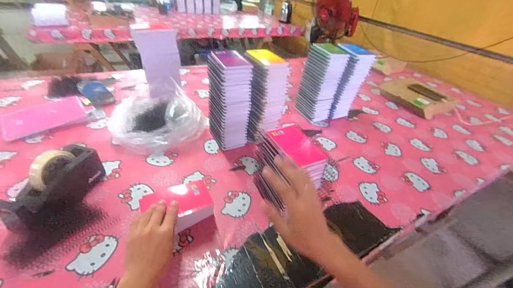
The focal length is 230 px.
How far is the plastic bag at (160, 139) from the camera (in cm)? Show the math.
Endpoints: (111, 138), (196, 103)
Physical span ≈ 30.8 cm
Span in pixels = √((196 − 111)² + (138 − 103)²) = 92 px
Distance from the camera = focal length × physical span / span in pixels = 230 × 30.8 / 92 = 77.0 cm
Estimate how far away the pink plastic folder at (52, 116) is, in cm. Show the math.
Endpoints: (1, 133), (94, 107)
Physical span ≈ 33.2 cm
Span in pixels = √((94 − 1)² + (133 − 107)²) = 97 px
Distance from the camera = focal length × physical span / span in pixels = 230 × 33.2 / 97 = 78.7 cm
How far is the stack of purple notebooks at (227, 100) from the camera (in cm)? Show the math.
Endpoints: (229, 50), (229, 149)
Physical span ≈ 31.9 cm
Span in pixels = 149 − 50 = 99 px
Distance from the camera = focal length × physical span / span in pixels = 230 × 31.9 / 99 = 74.1 cm
